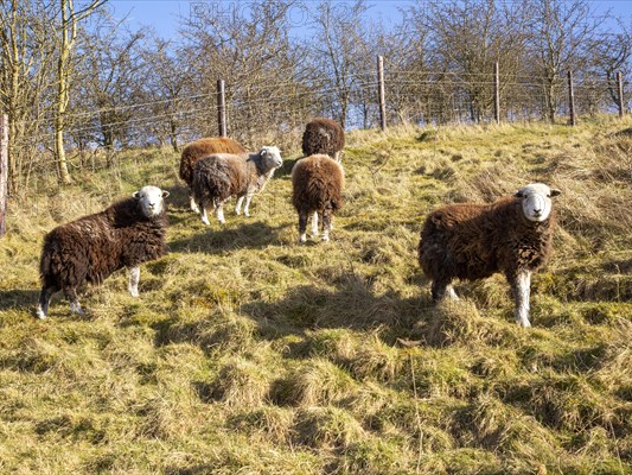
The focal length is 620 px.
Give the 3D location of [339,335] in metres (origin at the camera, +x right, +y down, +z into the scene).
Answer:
(0.25, 1.02, 6.46)

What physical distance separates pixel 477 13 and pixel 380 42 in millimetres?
4530

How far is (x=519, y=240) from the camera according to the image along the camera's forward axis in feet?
21.8

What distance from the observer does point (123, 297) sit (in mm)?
8139

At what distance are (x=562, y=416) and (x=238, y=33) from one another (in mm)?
16297

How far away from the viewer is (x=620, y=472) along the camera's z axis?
4277 mm

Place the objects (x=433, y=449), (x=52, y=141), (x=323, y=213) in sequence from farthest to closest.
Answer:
1. (x=52, y=141)
2. (x=323, y=213)
3. (x=433, y=449)

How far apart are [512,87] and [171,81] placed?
1495cm

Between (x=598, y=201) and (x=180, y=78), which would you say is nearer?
(x=598, y=201)

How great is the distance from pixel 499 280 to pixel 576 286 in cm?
84

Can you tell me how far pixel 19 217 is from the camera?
39.1 feet

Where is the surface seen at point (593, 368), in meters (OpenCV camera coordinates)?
(2.43, 1.15, 5.47)

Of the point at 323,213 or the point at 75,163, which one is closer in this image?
the point at 323,213

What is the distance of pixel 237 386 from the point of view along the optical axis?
5684mm

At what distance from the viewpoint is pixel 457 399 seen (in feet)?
17.7

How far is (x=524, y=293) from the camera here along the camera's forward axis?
261 inches

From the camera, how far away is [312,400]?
18.1 ft

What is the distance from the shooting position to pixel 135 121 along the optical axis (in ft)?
58.3

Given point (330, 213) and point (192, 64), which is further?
point (192, 64)

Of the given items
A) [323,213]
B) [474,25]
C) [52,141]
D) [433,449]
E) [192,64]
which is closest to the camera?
[433,449]

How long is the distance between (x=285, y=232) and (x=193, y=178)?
226cm

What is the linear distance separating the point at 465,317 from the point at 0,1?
40.2ft

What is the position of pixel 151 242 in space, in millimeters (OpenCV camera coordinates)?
(-2321, 75, 8690)
